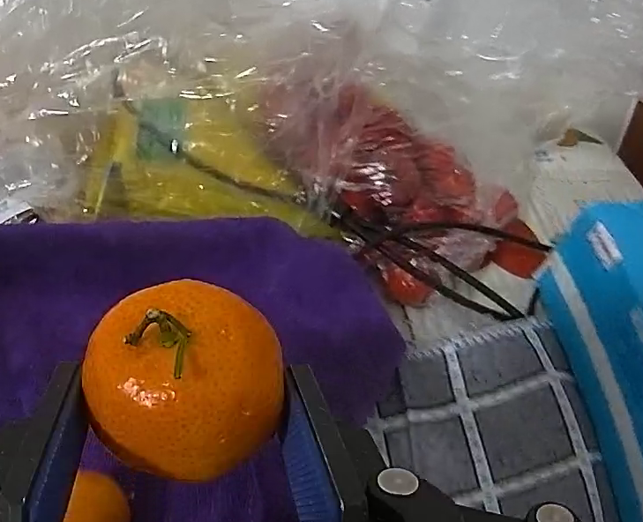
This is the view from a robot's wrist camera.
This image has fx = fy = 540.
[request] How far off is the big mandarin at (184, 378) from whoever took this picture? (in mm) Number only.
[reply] 96
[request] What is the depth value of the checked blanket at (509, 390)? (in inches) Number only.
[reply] 8.7
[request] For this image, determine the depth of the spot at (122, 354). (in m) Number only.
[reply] 0.097
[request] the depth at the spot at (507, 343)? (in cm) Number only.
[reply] 23.3
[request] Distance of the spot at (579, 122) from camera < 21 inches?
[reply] Yes
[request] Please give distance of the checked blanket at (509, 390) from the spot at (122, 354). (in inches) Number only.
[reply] 6.9
